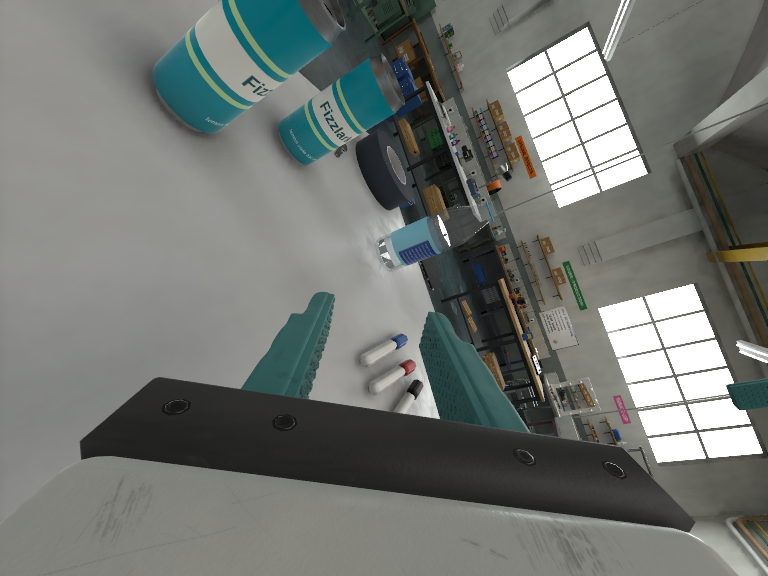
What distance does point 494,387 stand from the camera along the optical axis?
0.115 m

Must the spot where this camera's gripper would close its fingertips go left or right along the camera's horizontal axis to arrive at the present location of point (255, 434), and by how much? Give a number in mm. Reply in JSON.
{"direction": "left", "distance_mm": 20}

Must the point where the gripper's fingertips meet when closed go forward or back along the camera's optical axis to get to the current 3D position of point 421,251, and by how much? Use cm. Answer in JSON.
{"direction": "forward", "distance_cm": 32.1}

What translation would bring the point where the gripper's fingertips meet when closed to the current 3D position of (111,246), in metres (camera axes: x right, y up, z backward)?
(-0.154, 0.043, 0.000)

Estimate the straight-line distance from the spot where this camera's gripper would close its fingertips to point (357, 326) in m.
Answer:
0.220

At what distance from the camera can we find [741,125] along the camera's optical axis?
504.3cm

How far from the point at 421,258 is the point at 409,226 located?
0.055m

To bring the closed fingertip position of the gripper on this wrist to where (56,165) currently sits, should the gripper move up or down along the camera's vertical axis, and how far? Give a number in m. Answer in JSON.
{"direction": "up", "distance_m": 0.086}

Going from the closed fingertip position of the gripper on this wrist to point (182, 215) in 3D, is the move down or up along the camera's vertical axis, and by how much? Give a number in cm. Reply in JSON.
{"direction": "up", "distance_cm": 7.2}

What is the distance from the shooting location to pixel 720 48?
5.850 meters

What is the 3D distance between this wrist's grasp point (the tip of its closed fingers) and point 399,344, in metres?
0.278

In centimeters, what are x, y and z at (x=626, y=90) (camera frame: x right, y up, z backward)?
(485.6, 395.5, -642.3)

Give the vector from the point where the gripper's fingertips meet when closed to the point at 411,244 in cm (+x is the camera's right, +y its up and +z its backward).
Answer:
(4.7, 8.8, -31.9)

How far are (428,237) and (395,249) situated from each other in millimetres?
57

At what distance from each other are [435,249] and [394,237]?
2.72 inches

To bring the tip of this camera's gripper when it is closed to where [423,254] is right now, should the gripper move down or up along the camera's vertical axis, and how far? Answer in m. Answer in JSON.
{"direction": "up", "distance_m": 0.073}

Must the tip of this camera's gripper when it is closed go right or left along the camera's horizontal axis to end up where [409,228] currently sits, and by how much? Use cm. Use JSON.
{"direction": "right", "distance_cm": 4.4}

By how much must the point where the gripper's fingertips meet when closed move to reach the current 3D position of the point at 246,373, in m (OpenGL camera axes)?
(-0.098, -0.044, -0.052)

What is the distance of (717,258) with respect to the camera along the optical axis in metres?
5.771

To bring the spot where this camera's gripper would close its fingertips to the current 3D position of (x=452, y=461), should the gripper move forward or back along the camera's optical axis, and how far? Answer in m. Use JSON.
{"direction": "back", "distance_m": 0.122}
